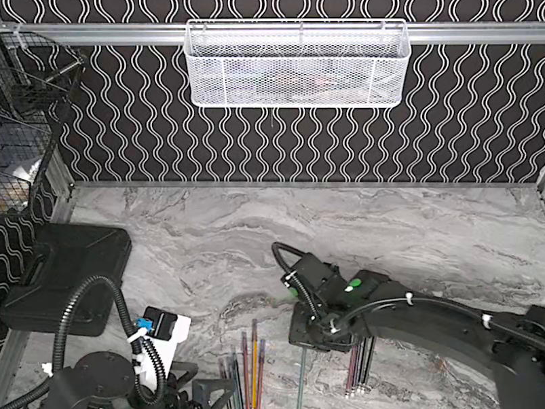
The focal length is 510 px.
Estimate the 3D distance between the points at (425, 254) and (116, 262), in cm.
65.7
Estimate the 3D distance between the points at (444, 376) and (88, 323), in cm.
66.4
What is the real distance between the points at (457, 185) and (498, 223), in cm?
15.6
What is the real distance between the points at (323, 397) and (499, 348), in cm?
45.8
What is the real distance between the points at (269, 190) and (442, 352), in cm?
73.0
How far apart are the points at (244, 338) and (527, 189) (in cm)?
78.6
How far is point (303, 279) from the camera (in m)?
0.72
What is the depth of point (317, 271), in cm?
72.1
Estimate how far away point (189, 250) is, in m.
1.11
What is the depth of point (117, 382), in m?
0.47
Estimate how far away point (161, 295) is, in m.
1.03
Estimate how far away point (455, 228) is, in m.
1.15
